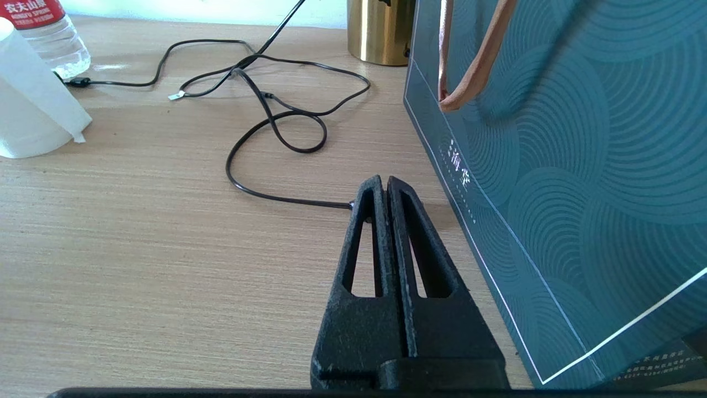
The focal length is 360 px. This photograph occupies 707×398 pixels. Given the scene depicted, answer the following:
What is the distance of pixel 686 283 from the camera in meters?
0.12

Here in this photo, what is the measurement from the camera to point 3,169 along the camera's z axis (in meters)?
0.34

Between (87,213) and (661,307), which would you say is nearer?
(661,307)

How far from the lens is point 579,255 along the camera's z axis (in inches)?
6.42

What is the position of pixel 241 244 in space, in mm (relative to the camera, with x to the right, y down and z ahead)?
(-91, 35, 282)

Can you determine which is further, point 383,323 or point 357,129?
point 357,129

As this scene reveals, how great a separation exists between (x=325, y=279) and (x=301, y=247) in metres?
0.04

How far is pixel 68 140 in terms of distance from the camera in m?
0.37

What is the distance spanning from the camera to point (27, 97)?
32.4 cm

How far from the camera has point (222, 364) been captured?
0.22 metres

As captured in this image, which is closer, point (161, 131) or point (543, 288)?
point (543, 288)

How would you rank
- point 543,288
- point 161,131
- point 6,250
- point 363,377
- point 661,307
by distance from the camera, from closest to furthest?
point 363,377, point 661,307, point 543,288, point 6,250, point 161,131

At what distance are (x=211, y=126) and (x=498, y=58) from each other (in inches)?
11.71

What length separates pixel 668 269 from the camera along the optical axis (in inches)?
4.77

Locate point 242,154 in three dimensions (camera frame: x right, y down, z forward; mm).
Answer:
(-113, -46, 355)

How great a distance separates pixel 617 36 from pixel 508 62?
0.07 meters

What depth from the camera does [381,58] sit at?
48.5 centimetres

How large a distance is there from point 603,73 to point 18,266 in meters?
0.39

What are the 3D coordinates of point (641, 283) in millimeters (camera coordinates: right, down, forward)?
(107, 31, 132)

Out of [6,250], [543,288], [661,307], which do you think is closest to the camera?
[661,307]

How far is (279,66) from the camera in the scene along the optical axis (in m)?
0.47

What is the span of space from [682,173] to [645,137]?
0.02 m

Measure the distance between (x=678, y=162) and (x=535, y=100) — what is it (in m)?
0.08
